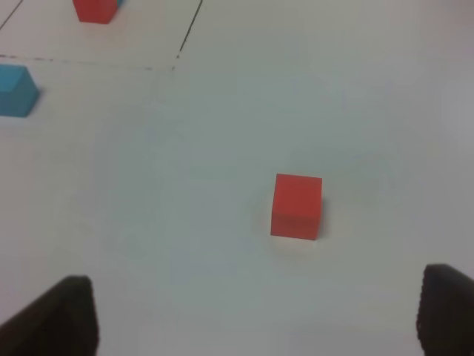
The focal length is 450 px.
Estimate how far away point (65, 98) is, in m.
0.518
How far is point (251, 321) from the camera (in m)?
0.352
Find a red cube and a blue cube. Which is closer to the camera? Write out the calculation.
Red cube: pixel (296, 205), depth ≈ 37.3 cm
Blue cube: pixel (16, 89), depth ≈ 48.3 cm
Depths: 37.3 < 48.3
Closer to the camera: red cube
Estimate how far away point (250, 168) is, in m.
0.450
